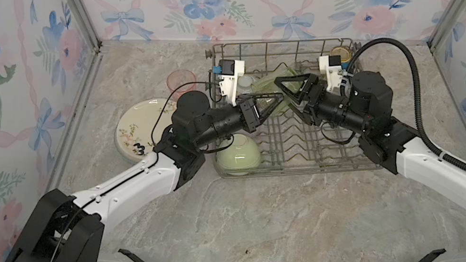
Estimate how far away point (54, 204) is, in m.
0.445
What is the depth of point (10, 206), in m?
0.821
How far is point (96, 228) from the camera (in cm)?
42.9
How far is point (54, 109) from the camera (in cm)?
101.1
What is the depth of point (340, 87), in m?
0.728
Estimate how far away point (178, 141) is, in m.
0.668
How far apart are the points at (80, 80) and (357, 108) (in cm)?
93.2
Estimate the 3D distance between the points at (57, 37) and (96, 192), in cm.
71.1
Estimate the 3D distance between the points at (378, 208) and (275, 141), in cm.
30.6
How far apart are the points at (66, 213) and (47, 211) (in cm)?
3.1
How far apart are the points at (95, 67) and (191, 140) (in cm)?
70.7
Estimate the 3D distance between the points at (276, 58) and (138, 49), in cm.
47.3
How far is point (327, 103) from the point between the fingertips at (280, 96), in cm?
9.6
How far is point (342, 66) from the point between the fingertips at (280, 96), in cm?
14.1
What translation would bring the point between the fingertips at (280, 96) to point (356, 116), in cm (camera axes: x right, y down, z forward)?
13.3, 3.4, -7.4
